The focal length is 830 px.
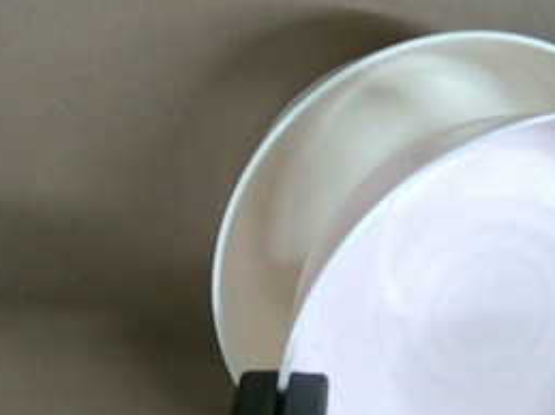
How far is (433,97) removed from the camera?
0.216 m

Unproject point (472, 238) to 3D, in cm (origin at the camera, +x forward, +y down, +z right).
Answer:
(20.2, 0.7, 4.8)

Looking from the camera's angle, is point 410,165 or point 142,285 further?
point 142,285

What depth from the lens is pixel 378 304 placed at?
0.666ft

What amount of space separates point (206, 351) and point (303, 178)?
54mm

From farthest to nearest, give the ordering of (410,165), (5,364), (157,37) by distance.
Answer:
1. (5,364)
2. (157,37)
3. (410,165)

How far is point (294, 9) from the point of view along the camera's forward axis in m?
0.206

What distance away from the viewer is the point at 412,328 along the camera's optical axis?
20.7 centimetres

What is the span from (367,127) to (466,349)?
6.2 centimetres

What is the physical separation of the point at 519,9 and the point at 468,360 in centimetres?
9.3

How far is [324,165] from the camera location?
219 millimetres

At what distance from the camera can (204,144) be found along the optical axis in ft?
0.700

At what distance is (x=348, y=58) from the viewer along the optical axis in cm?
21.1

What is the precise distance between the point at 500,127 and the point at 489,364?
8.0 cm

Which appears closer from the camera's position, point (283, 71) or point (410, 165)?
point (410, 165)

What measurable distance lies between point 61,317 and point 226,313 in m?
0.042

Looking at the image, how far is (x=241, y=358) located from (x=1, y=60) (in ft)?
0.318

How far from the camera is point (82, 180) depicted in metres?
0.212

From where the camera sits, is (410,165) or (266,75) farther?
(266,75)

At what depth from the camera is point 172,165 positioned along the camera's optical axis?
0.214m

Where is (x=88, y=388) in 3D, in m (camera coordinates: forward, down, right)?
(0.229, 0.048, -0.050)

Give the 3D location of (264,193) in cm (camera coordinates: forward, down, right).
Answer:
(21.9, -0.4, -0.3)

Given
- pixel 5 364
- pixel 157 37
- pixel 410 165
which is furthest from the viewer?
pixel 5 364
